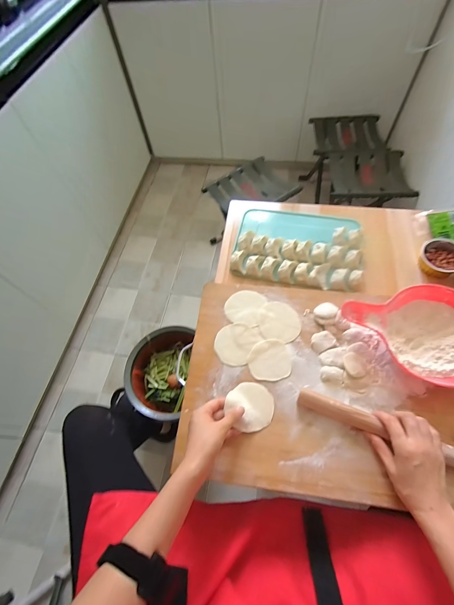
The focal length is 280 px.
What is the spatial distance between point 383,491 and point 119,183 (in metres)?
1.613

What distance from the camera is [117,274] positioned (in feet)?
4.352

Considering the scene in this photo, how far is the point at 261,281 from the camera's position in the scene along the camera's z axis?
0.608 meters

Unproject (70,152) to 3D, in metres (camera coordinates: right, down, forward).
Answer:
(-0.636, -0.611, 1.150)

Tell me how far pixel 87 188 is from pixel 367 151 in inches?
48.31

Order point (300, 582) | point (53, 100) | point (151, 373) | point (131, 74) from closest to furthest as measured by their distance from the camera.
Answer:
point (300, 582)
point (151, 373)
point (53, 100)
point (131, 74)

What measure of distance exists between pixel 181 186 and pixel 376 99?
1.012 metres

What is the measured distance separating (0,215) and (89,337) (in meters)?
0.522

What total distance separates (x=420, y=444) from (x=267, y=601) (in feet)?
0.940

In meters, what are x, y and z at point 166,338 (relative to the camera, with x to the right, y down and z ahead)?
(-0.188, 0.111, 0.886)

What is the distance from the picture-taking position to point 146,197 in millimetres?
1623

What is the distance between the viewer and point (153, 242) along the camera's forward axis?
1395mm

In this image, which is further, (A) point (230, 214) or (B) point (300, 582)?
(A) point (230, 214)

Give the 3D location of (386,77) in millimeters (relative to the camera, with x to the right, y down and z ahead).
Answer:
(632, -890, 1121)

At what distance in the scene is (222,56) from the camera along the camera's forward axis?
1.218 meters

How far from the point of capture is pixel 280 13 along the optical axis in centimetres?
106.7

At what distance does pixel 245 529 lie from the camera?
1.455 feet

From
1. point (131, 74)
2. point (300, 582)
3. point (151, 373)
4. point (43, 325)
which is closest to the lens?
point (300, 582)

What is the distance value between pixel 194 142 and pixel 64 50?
2.245ft

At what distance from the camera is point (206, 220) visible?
145.6 cm

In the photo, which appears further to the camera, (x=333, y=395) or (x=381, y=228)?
(x=381, y=228)

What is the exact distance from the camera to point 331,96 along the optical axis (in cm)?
122.7

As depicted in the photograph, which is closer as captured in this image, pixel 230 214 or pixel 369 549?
pixel 369 549
